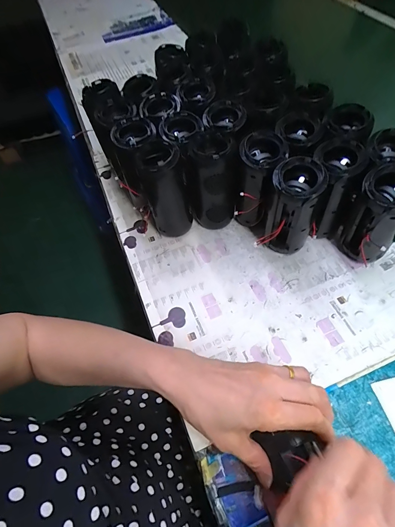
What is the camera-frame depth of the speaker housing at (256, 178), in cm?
43.3
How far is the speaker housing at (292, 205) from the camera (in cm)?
40.5
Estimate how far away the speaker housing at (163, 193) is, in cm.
44.9
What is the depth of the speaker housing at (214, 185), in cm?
43.9
